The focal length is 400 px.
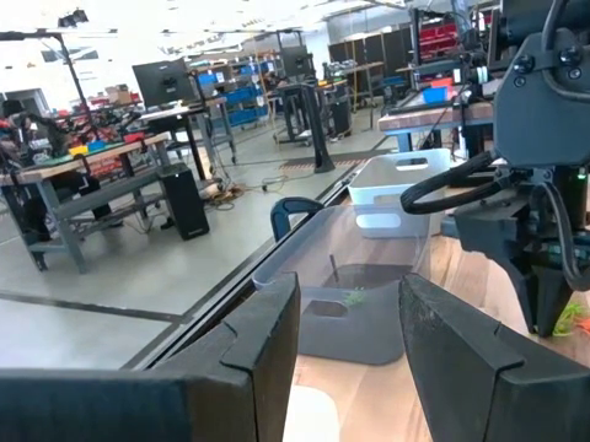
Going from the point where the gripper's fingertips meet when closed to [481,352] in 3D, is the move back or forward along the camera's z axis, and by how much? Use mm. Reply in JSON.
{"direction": "back", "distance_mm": 45}

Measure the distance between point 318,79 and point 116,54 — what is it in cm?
241.6

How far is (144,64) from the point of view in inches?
141.09

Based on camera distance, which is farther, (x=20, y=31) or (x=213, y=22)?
(x=213, y=22)

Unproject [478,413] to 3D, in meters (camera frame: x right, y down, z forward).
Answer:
(0.031, 0.032, 0.064)

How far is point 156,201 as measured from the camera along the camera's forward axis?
3828mm

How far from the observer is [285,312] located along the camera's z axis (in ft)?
0.26

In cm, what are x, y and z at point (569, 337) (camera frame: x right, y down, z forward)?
(23.1, 9.8, 31.8)

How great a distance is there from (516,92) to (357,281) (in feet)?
0.99

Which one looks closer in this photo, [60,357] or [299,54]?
[60,357]

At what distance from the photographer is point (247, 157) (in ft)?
18.66

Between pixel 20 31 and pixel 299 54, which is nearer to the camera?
pixel 20 31

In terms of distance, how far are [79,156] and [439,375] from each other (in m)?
3.48

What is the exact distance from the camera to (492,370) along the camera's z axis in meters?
0.06

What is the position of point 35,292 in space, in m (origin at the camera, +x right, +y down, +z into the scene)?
(-1.948, 0.541, 3.073)

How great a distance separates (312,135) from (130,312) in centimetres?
286.7

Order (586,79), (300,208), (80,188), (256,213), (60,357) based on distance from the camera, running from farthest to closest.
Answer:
1. (256,213)
2. (80,188)
3. (60,357)
4. (300,208)
5. (586,79)

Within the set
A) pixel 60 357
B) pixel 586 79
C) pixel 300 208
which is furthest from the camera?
pixel 60 357

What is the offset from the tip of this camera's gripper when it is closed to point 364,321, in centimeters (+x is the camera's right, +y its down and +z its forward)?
(4.1, 6.2, 21.5)

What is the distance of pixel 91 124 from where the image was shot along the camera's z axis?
135.30 inches

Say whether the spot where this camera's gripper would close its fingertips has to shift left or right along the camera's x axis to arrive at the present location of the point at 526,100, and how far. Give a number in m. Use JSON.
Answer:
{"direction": "right", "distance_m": 0.120}

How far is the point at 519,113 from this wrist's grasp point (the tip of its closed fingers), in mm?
188

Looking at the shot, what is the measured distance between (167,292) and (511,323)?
8.203 feet

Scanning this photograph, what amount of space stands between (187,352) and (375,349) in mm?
299

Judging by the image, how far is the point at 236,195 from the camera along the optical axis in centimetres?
446.1

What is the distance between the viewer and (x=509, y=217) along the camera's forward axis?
10.35 inches

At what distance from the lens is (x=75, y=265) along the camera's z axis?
11.193 feet
